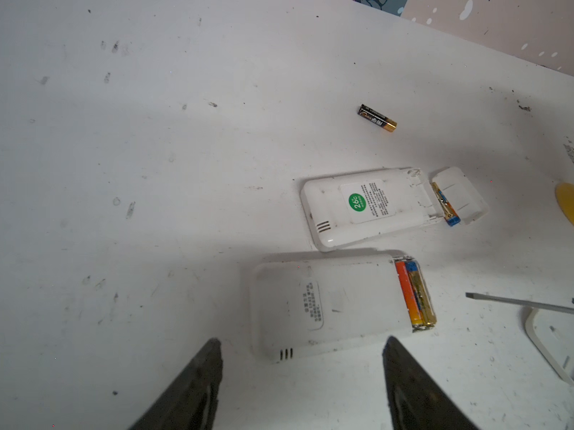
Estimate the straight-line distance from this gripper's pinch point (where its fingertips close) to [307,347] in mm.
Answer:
55

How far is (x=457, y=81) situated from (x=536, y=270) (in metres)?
0.260

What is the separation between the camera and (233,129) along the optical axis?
0.213 meters

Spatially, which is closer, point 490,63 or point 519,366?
point 519,366

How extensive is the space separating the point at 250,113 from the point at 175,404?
208 millimetres

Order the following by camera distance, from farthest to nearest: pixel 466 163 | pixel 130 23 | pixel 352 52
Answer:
pixel 352 52, pixel 466 163, pixel 130 23

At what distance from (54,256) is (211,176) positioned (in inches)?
3.97

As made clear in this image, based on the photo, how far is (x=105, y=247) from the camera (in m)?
0.156

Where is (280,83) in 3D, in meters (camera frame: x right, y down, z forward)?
(-0.007, -0.128, 0.250)

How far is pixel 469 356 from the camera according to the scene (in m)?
0.177

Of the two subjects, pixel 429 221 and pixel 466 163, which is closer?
pixel 429 221

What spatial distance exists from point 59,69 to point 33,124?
0.178 ft

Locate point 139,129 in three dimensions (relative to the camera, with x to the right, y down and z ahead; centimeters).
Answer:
(-11.4, -6.2, 19.4)

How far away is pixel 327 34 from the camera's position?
30.6 centimetres

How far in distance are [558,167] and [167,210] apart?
1.566ft

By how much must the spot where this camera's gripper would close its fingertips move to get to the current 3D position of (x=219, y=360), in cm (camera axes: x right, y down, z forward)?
(-3.0, 0.4, 0.1)

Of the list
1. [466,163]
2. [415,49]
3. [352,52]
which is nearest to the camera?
[466,163]

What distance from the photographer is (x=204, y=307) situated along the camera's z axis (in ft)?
0.508

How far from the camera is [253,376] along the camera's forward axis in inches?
5.75

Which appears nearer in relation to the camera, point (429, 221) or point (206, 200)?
point (206, 200)

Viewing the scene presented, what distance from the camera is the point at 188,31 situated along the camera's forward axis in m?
0.251

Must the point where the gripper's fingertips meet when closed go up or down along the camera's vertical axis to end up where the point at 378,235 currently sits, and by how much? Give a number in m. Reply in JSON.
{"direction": "up", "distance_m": 0.033}

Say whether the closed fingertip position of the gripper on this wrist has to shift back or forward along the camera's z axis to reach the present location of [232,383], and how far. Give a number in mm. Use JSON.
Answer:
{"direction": "forward", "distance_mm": 47}

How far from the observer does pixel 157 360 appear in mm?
139

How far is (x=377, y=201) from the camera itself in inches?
7.62

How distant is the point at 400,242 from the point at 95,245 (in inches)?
8.69

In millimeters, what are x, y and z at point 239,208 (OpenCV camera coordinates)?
(-36, -5, 185)
